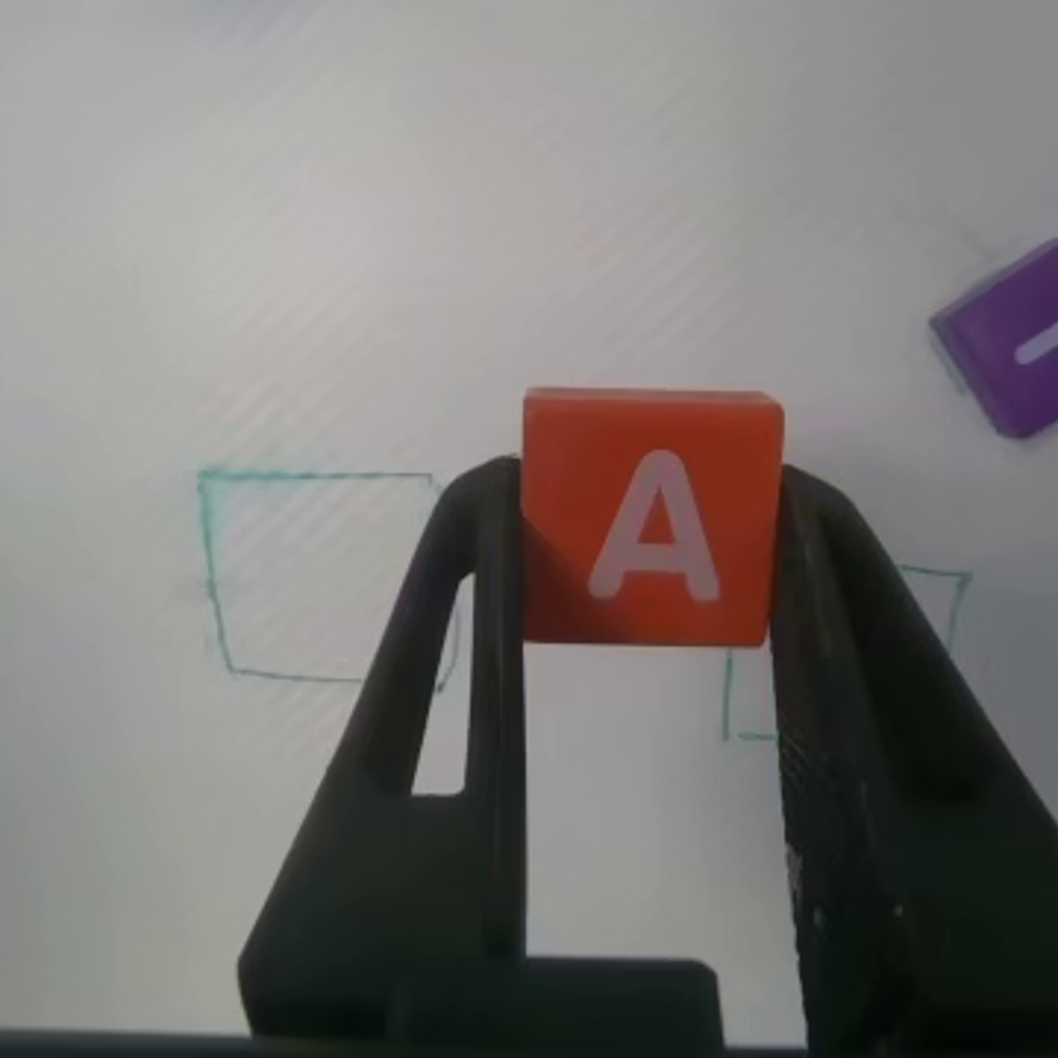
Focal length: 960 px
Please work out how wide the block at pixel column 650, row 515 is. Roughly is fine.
Approximately 3 centimeters
